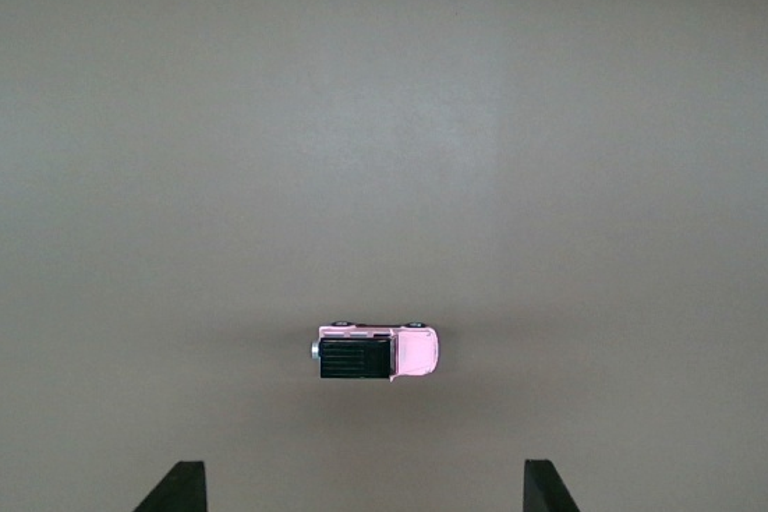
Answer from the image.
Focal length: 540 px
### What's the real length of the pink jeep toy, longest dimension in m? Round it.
0.13 metres.

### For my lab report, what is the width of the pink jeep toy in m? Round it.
0.05 metres.

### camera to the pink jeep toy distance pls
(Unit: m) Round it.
0.55 metres.

